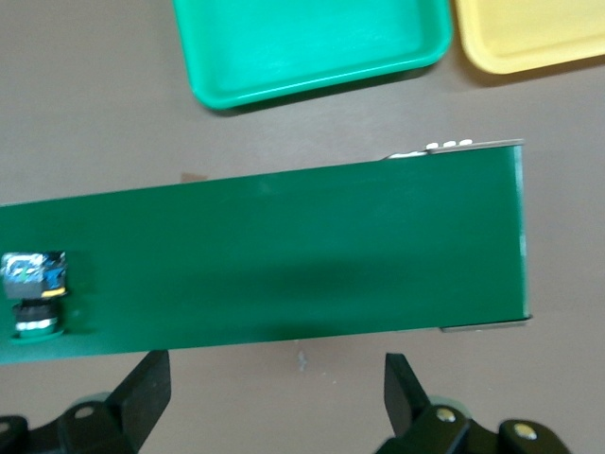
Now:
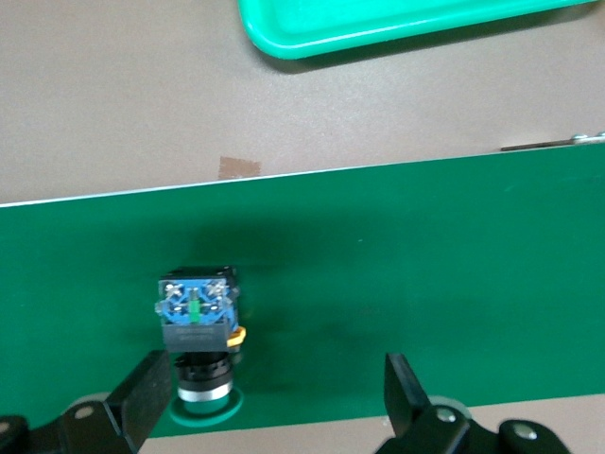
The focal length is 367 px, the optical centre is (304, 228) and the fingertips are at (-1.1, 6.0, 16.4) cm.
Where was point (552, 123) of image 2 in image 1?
[407, 146]
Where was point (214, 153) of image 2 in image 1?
[176, 170]
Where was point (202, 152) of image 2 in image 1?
[169, 170]
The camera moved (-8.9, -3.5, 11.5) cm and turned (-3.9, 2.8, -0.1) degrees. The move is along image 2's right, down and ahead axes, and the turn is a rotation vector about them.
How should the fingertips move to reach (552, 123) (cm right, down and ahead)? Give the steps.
Same point in image 1: (407, 146)
Lens distortion: small
Without the rotation = (407, 146) rotated by (3.9, -2.8, 0.1) degrees = (390, 121)
Disparity in x = 390 - 552 = -162 px
Pixels from centre = 390 - 304 = 86 px
Depth = (focal length × move right - pixels from centre × move ahead) / disparity = (367 × (-8.9) - 86 × 11.5) / (-162) = (-3266.3 - 989) / (-162) = -4255.3 / (-162) = 26.3 cm
Right of the camera ≈ 18.0 cm
Down from the camera ≈ -7.6 cm
From the fingertips = (right, down, depth) - fingertips = (18.0, -7.6, 26.3) - (-1.1, 6.0, 16.4) = (19.1, -13.6, 9.9) cm
Between the fingers? no
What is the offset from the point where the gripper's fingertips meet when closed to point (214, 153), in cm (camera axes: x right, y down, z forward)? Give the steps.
Same point in image 1: (176, 170)
Lens distortion: small
Without the rotation = (176, 170) rotated by (3.9, -2.8, 0.1) degrees = (154, 142)
Disparity in x = 154 - 214 = -60 px
Pixels from centre = 154 - 304 = -150 px
Depth = (focal length × move right - pixels from centre × move ahead) / disparity = (367 × (-8.9) - (-150) × 11.5) / (-60) = (-3266.3 - (-1725)) / (-60) = -1541.3 / (-60) = 25.7 cm
Right of the camera = (x - centre x) × depth / focal length = (214 - 304) × 25.7 / 367 = -6.3 cm
Down from the camera = (y - centre y) × depth / focal length = (153 - 228) × 25.7 / 367 = -5.3 cm
From the fingertips = (right, down, depth) - fingertips = (-6.3, -5.3, 25.7) - (-1.1, 6.0, 16.4) = (-5.2, -11.3, 9.3) cm
Between the fingers? no
